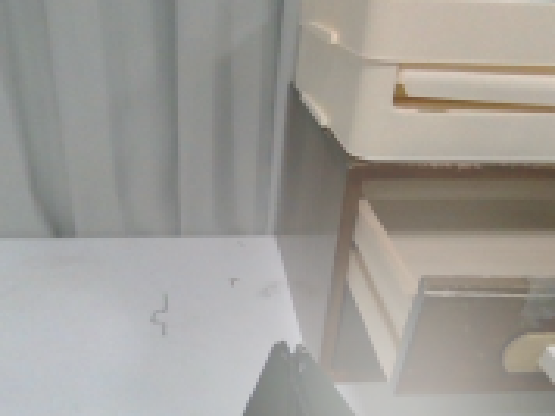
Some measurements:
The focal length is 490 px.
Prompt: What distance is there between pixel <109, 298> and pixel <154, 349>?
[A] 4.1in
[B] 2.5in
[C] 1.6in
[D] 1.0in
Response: A

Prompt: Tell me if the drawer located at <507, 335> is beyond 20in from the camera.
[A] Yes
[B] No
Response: B

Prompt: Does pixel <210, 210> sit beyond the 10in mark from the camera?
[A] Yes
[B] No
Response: A

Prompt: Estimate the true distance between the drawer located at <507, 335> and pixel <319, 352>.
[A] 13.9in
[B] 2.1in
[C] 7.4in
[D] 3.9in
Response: C

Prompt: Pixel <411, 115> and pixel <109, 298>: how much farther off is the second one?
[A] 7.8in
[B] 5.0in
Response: A

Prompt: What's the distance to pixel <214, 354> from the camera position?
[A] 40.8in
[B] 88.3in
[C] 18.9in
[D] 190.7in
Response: C

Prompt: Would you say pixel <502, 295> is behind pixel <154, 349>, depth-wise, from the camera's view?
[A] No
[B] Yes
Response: A

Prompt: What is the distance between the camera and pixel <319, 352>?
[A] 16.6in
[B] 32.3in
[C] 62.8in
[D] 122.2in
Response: A

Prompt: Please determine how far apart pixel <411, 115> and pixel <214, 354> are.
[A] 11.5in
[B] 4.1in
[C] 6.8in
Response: A

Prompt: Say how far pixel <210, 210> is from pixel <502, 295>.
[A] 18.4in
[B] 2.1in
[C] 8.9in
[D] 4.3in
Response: A

